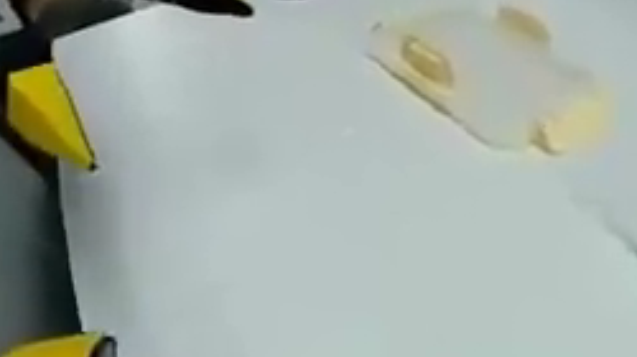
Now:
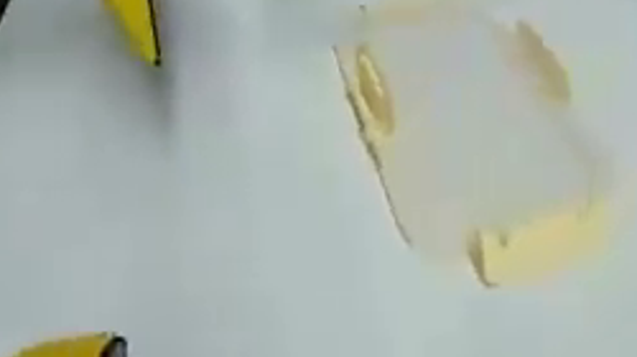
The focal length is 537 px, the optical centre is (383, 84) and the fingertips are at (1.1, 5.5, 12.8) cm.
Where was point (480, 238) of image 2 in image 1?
[541, 125]
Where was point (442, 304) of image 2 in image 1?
[522, 177]
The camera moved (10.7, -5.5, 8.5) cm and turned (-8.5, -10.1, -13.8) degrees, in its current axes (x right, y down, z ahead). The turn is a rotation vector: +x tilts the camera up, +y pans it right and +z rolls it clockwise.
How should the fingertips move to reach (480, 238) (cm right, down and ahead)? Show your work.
In image 1: (541, 125)
Lens distortion: small
With the camera's turn undone = (541, 125) rotated by (8.5, 10.1, 13.8) degrees = (643, 97)
Shift in x = 643 - 480 = 163 px
Pixels from centre = 643 - 383 = 260 px
Depth = (focal length × move right - pixels from centre × move ahead) / shift = (537 × 10.7 - 260 × 8.5) / 163 = (5745.9 - 2210) / 163 = 3535.9 / 163 = 21.7 cm
Right of the camera ≈ 4.1 cm
Down from the camera ≈ 6.5 cm
From the fingertips = (right, down, depth) - fingertips = (4.1, 6.5, 21.7) - (1.1, 5.5, 12.8) = (3.0, 1.0, 8.9) cm
Between the fingers? no
